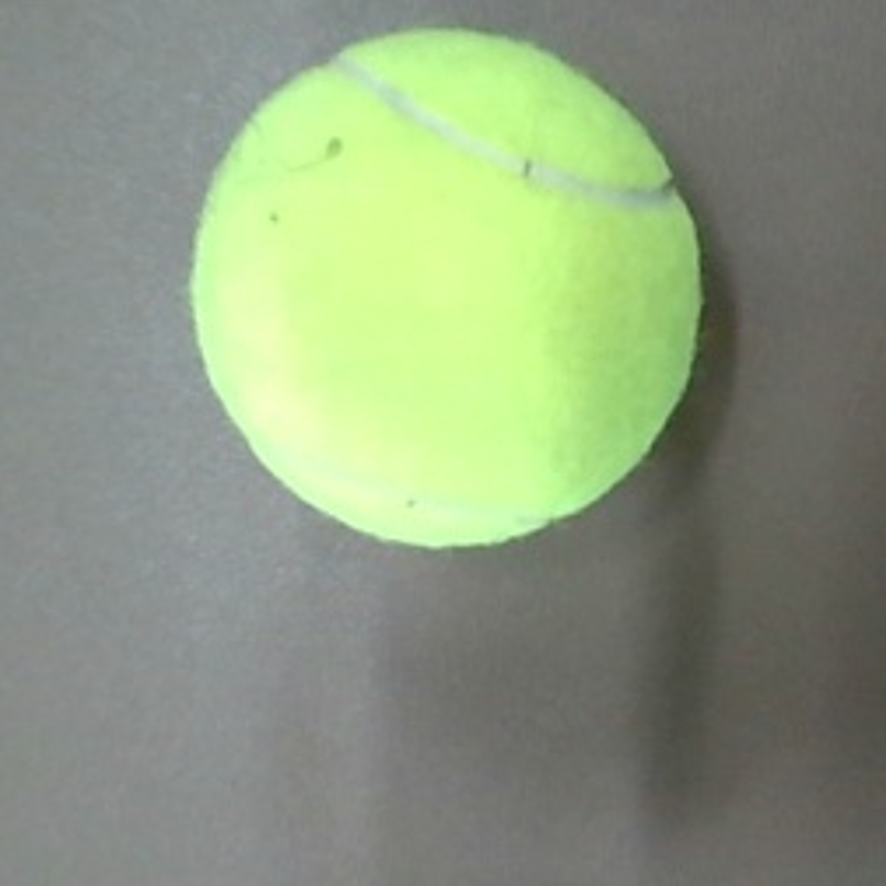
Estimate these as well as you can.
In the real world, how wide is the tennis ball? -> 2.3 in
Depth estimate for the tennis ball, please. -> 5.9 in
